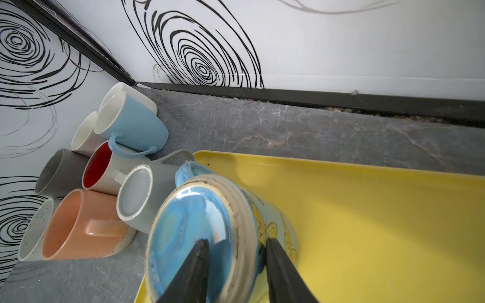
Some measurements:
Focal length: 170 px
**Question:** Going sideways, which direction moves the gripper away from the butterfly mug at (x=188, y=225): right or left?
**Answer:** Right

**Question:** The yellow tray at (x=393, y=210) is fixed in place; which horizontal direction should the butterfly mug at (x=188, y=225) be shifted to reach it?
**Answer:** Right

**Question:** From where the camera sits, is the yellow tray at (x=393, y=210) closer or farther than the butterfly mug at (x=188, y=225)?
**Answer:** Farther

